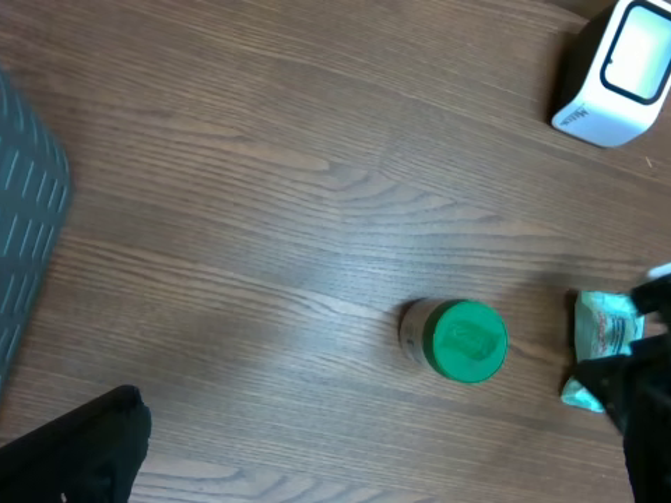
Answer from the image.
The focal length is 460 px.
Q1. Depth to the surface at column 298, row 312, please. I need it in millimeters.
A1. Around 414 millimeters.

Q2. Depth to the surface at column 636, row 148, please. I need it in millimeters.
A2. Around 492 millimeters.

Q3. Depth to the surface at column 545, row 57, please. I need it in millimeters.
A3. Around 481 millimeters.

